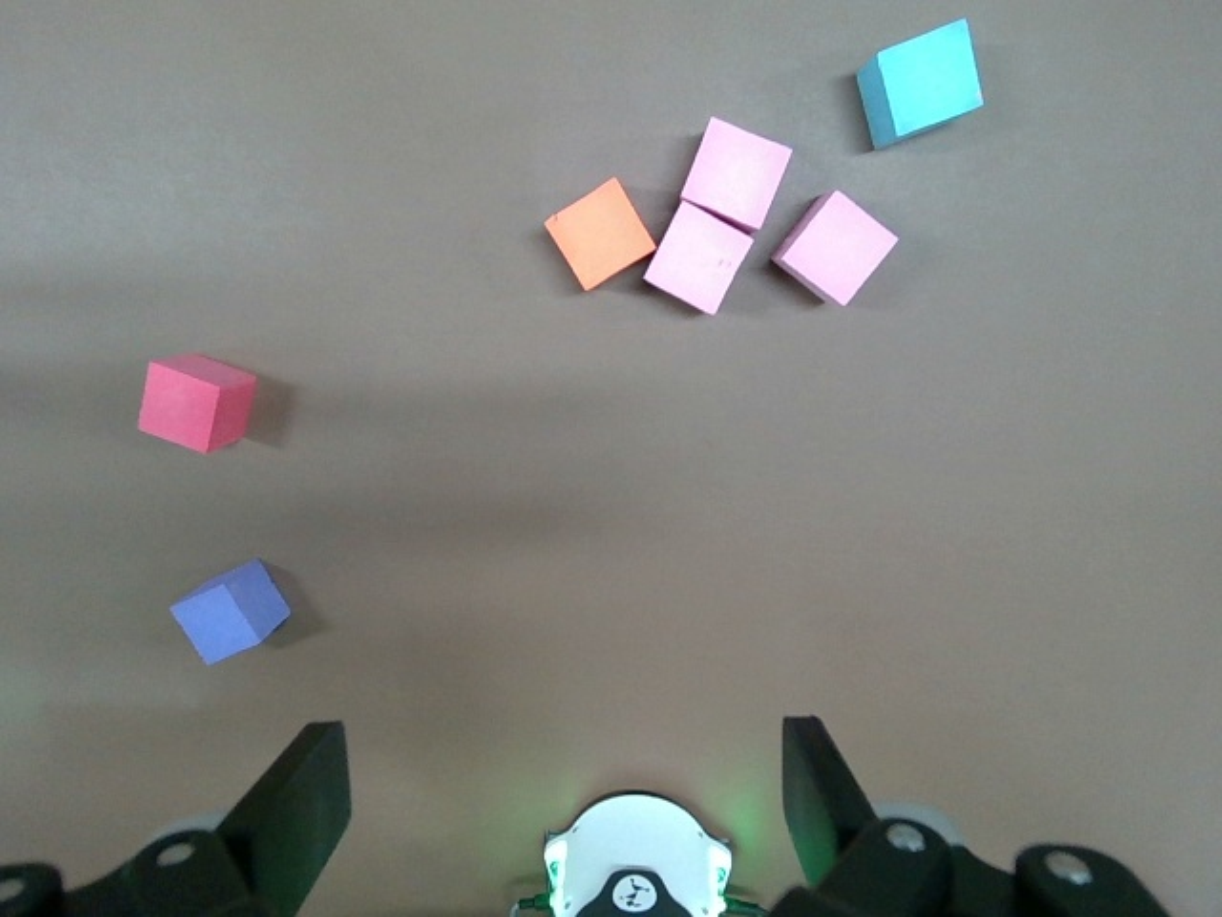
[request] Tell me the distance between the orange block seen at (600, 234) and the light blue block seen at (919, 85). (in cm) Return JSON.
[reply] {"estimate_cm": 24}
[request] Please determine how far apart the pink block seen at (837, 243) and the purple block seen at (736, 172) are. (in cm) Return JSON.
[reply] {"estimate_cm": 9}
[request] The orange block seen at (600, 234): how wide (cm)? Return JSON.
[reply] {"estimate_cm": 6}
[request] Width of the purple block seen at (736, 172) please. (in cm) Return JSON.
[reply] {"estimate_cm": 6}
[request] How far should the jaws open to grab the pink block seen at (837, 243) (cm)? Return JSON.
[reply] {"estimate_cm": 7}
